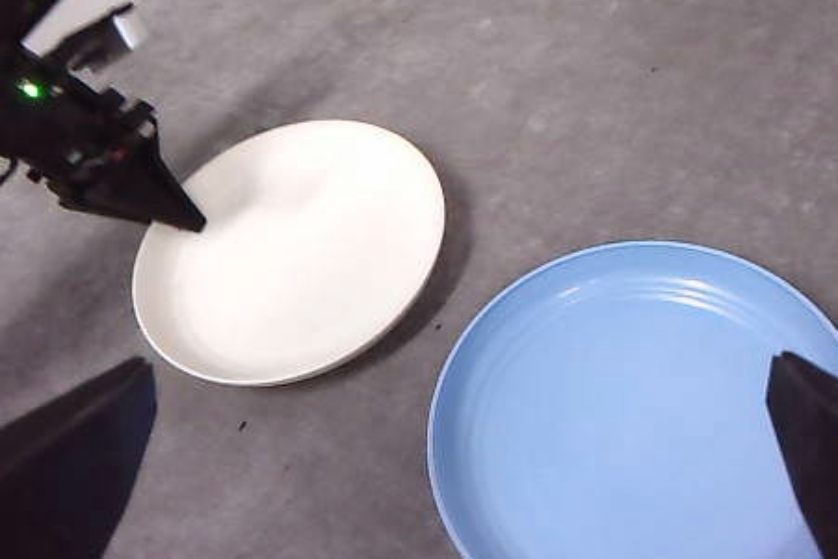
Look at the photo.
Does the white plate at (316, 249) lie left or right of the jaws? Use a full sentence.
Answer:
The lateral correction needed for the white plate at (316, 249) is to the left.
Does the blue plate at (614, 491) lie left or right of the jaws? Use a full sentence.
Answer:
The lateral correction needed for the blue plate at (614, 491) is to the right.
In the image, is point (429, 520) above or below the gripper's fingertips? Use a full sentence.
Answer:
In the image, point (429, 520) is below the gripper's fingertips.
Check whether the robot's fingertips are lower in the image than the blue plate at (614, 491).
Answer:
No.
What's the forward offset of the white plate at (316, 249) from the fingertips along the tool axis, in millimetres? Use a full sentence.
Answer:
Projected onto the approach axis, the distance from the fingertips to the white plate at (316, 249) comes to 391 millimetres.
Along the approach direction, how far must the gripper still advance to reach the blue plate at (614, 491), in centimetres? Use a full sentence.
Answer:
Along the tool axis, the blue plate at (614, 491) sits beyond the tool tip by 20.4 centimetres.
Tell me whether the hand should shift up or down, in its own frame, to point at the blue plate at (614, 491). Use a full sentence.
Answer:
In the gripper's own frame, the vertical direction toward the blue plate at (614, 491) is down.
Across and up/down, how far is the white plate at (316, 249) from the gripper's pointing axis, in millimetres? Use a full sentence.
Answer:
Aligning the claw with the white plate at (316, 249) in the end effector's frame takes 94 millimetres left and 168 millimetres down.
